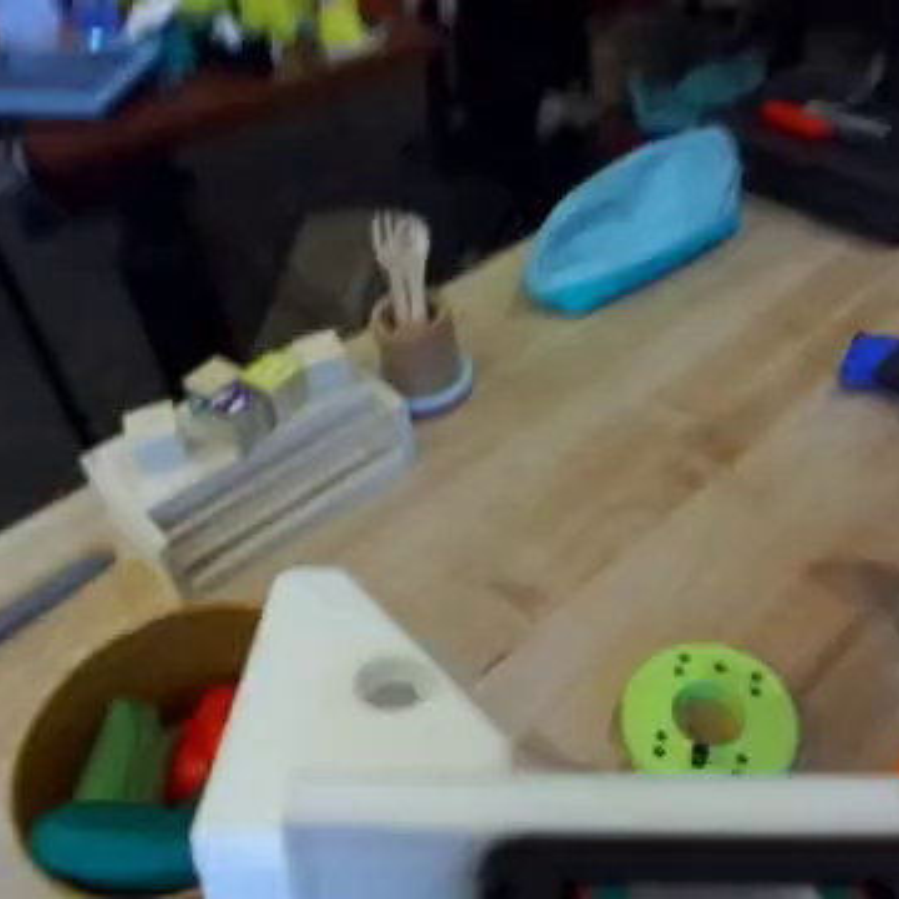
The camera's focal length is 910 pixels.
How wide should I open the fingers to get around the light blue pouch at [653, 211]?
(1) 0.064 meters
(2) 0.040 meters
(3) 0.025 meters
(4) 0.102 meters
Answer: (4)
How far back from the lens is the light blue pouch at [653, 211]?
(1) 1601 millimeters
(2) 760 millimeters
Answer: (2)
